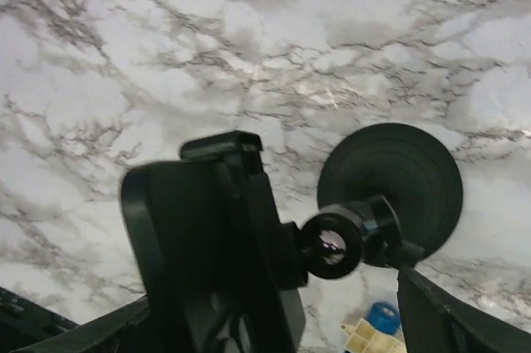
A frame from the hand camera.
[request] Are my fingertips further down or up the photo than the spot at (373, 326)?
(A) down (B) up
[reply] (B) up
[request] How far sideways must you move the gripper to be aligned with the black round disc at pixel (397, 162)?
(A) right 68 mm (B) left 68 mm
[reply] (A) right 68 mm
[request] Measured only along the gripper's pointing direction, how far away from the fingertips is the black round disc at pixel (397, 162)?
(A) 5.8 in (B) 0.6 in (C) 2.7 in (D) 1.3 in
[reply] (A) 5.8 in
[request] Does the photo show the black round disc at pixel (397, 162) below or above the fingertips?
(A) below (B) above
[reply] (B) above
